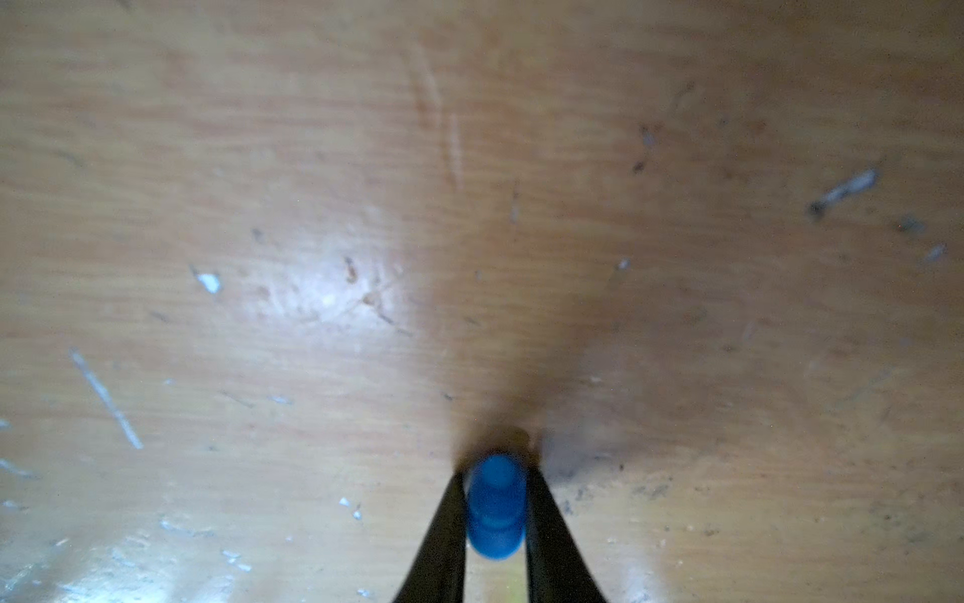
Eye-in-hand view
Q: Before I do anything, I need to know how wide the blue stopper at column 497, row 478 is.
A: 1.3 cm
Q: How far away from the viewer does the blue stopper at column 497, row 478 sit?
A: 7.9 cm
